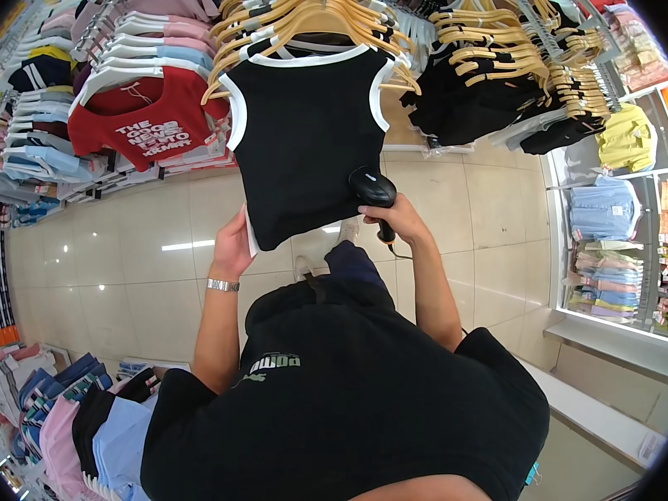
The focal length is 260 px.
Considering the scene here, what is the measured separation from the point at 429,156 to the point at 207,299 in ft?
4.58

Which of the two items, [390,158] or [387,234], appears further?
[390,158]

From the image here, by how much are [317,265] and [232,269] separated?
93.0cm

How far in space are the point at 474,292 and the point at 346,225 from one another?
0.94 m

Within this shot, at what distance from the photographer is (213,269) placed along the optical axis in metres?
0.41

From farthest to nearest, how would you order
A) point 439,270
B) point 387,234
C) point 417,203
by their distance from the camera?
point 417,203 → point 387,234 → point 439,270

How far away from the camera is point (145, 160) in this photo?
645 millimetres

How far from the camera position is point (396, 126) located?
1308 millimetres

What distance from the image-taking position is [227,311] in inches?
16.52

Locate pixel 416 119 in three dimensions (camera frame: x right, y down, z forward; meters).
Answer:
(0.275, -0.430, 0.734)

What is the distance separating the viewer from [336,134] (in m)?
0.46

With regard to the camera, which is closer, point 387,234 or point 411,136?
point 387,234

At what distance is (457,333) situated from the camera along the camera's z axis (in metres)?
0.43

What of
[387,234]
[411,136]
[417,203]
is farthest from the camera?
[417,203]

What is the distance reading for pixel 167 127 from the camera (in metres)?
0.54

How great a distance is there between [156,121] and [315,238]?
985 millimetres

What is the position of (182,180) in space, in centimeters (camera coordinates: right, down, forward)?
(-87.2, -40.8, 125.4)

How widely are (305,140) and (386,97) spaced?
1.07 metres

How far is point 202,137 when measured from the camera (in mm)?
649

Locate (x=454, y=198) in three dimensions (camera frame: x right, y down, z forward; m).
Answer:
(0.746, -0.321, 1.433)

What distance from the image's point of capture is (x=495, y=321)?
145.7 centimetres

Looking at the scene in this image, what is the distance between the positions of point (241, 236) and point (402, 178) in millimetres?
1203
